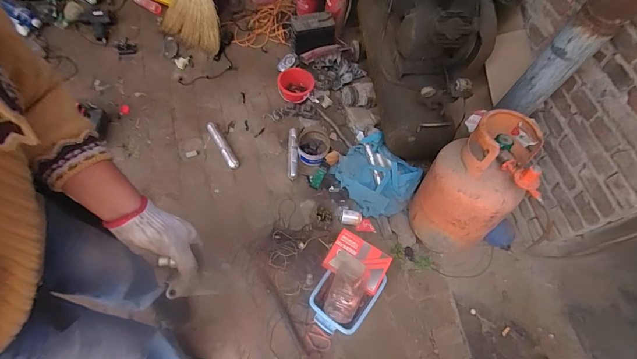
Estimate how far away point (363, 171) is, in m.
1.411
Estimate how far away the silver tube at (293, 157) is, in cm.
154.8
